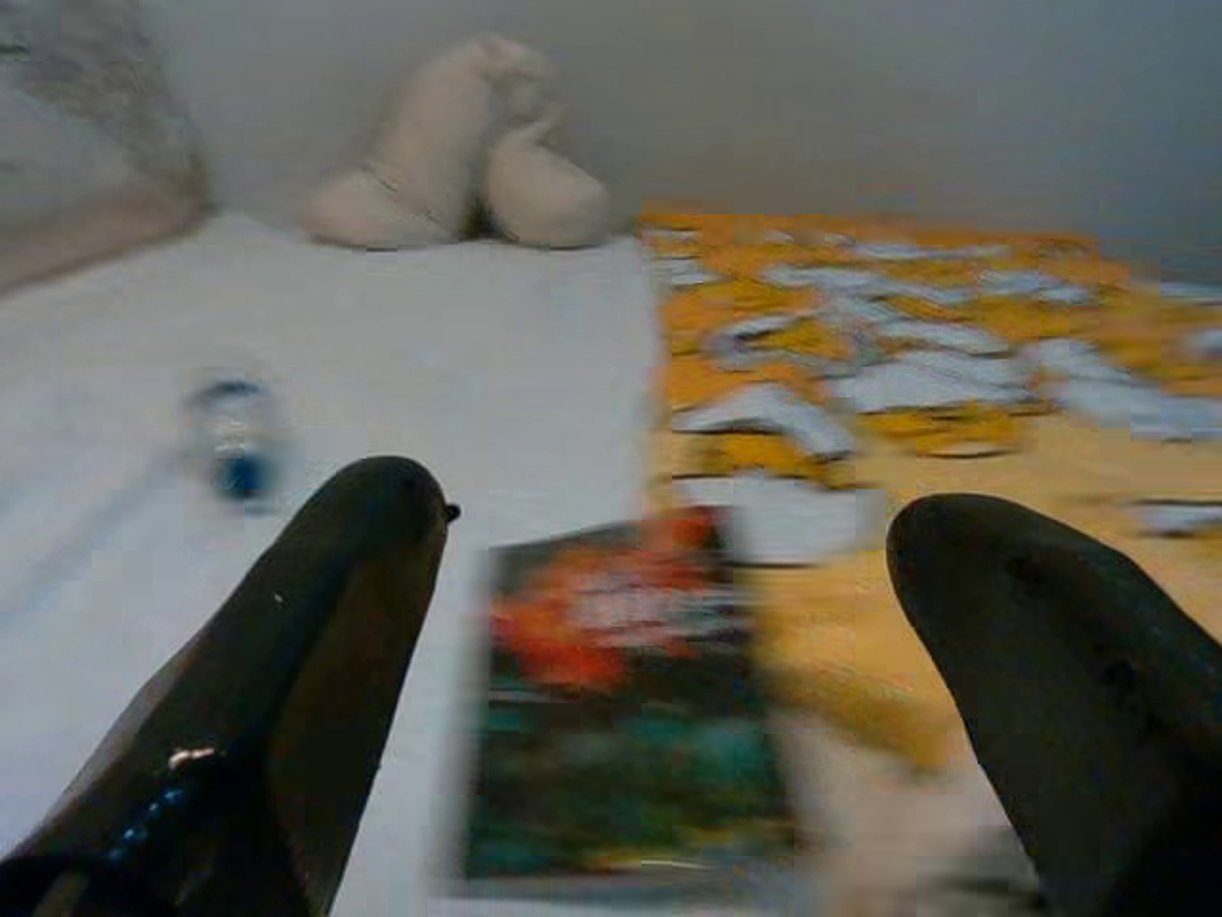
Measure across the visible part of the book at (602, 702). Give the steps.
Physical size ≈ 12.5 cm
Opposite edges: (484, 702), (764, 702)
Apparent size = 764 - 484 = 280 px
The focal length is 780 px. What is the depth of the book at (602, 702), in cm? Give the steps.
Depth = focal length * physical size / apparent size = 780 * 12.5 / 280 = 34.8 cm
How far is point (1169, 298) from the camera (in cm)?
99.5
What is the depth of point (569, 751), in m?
0.331
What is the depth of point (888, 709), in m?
0.332
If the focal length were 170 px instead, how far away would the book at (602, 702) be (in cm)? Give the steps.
Depth = focal length * physical size / apparent size = 170 * 12.5 / 280 = 7.6 cm
